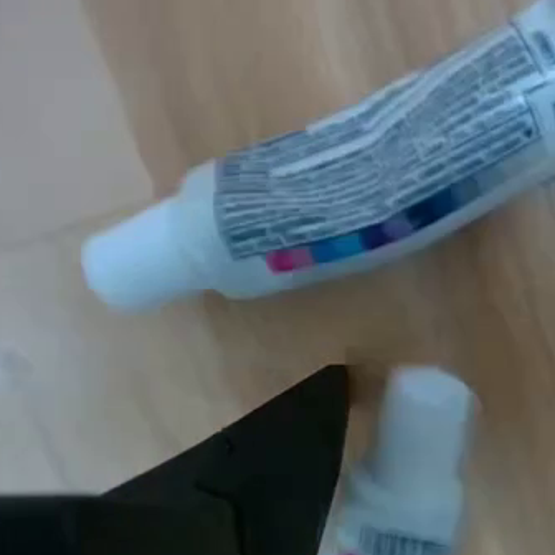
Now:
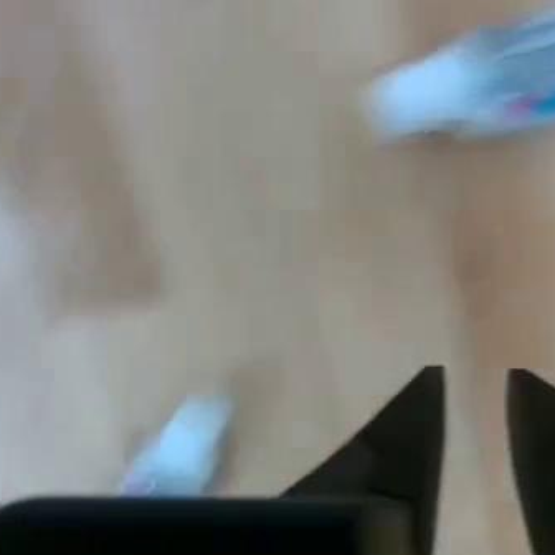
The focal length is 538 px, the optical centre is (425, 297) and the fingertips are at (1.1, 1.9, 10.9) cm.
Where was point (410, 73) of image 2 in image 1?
[108, 235]
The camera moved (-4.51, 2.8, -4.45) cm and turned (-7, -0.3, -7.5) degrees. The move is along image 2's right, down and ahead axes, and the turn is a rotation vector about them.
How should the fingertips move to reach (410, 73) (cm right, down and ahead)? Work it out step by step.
Same point in image 1: (108, 235)
Lens distortion: small
Without the rotation = (108, 235) rotated by (7, 0.3, 7.5) degrees = (119, 125)
Parallax in x = 119 - 410 = -291 px
Pixels from centre = 119 - 425 = -306 px
Depth = (focal length * move right - pixels from centre * move ahead) / parallax = (538 * (-4.51) - (-306) * (-4.45)) / (-291) = (-2426.38 - 1361.7) / (-291) = -3788.08 / (-291) = 13.0 cm
Right of the camera = (x - centre x) * depth / focal length = (410 - 425) * 13.0 / 538 = -0.4 cm
Down from the camera = (y - centre y) * depth / focal length = (73 - 297) * 13.0 / 538 = -5.4 cm
From the fingertips = (right, down, depth) - fingertips = (-0.4, -5.4, 13.0) - (1.1, 1.9, 10.9) = (-1.5, -7.3, 2.1) cm
Between the fingers? no
